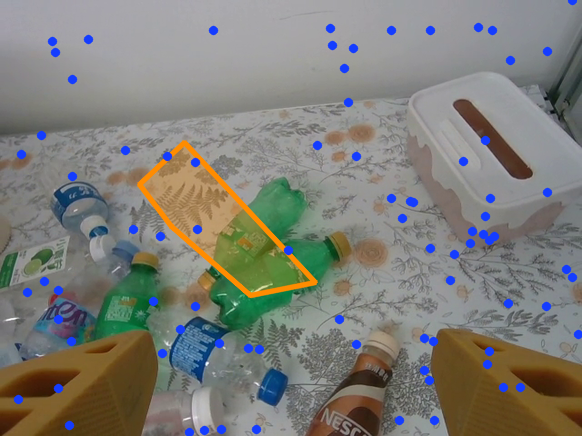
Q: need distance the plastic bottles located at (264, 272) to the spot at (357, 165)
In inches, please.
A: 8.7 inches
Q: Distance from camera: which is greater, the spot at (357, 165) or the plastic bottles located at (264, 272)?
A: the spot at (357, 165)
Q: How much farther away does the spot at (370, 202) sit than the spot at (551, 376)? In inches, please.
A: 15.7 inches
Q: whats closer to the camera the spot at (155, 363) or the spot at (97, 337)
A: the spot at (155, 363)
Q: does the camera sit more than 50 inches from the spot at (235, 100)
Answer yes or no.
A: no
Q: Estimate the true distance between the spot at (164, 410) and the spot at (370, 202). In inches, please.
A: 13.0 inches
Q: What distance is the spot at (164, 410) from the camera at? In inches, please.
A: 13.1 inches
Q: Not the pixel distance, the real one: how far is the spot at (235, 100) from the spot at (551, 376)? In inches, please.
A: 25.8 inches
